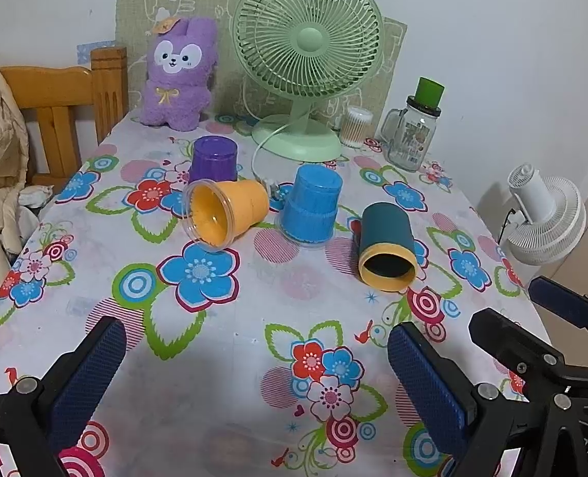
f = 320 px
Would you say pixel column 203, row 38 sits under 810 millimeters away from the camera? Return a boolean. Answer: true
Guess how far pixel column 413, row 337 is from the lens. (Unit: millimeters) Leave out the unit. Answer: 101
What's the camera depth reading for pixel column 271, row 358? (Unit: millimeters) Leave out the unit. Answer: 262
